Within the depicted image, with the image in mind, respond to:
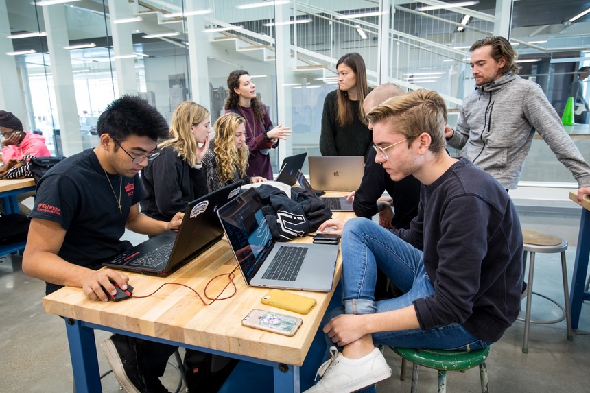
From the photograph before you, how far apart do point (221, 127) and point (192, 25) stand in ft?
9.22

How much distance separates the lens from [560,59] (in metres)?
3.69

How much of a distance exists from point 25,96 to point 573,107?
6750 mm

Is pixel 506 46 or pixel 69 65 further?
pixel 69 65

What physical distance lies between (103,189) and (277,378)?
1.02 meters

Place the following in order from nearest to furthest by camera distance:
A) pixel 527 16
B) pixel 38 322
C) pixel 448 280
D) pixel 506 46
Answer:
pixel 448 280 < pixel 506 46 < pixel 38 322 < pixel 527 16

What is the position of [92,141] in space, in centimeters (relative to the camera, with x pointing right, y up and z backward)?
(-265, 72, -473)

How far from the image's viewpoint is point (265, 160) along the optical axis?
2850mm

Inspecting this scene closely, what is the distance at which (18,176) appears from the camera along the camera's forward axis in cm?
306

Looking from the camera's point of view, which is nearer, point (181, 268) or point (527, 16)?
point (181, 268)

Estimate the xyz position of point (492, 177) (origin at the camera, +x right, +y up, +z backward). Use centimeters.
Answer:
(57, 5, -105)

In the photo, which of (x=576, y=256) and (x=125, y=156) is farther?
(x=576, y=256)

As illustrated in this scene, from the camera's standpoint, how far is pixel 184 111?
6.99 ft

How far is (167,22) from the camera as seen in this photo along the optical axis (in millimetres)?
4627

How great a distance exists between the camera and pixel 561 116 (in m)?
3.77

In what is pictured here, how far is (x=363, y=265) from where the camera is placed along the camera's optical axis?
125 cm

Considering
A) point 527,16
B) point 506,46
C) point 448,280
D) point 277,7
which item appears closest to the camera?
point 448,280

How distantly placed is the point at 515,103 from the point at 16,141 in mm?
4183

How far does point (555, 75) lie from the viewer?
3.72 m

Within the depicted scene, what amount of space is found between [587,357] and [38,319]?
327 cm

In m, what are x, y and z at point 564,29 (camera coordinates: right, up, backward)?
(2.71, 1.67, -3.65)

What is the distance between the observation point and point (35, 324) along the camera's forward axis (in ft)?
7.69

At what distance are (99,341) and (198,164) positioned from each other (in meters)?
1.22
